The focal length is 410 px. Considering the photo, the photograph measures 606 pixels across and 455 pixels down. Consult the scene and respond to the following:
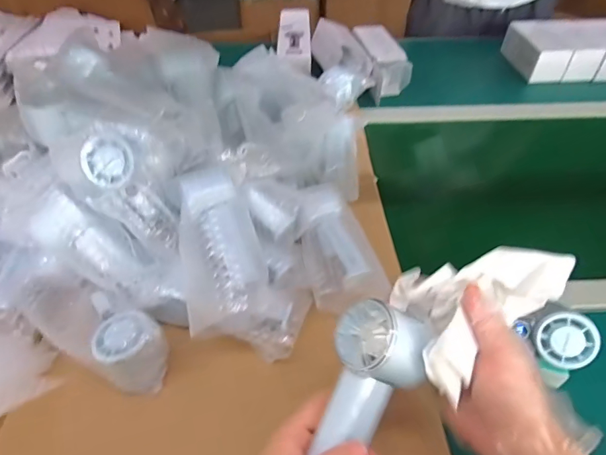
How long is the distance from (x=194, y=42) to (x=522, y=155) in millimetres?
1029

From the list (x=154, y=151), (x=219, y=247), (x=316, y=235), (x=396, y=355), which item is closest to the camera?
(x=396, y=355)

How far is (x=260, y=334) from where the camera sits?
419mm

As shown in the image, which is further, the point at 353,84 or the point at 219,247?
the point at 353,84

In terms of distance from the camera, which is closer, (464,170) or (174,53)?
(174,53)

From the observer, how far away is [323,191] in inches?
21.64

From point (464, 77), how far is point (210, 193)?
37.11 inches

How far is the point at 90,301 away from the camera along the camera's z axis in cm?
44.5

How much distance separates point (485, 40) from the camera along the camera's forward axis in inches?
40.76

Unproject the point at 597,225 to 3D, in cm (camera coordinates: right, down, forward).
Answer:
(88.9, -0.7, 123.0)

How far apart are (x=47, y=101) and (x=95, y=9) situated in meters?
0.614

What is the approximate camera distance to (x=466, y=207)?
4.311 ft

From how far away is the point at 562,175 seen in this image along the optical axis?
1.199 metres

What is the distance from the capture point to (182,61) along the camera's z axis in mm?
548

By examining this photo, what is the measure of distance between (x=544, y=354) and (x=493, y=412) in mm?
187

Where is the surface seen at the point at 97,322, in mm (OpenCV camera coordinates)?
(-216, 100, 428)

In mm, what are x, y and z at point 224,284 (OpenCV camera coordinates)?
(-75, 55, 391)

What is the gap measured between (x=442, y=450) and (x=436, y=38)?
1.033 metres

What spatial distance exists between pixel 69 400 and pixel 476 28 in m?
1.175

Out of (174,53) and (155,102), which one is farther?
(174,53)

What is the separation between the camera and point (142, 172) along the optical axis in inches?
17.92

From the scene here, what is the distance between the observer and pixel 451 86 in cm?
116.2

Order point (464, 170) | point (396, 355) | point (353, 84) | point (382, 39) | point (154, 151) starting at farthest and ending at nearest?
point (464, 170), point (382, 39), point (353, 84), point (154, 151), point (396, 355)
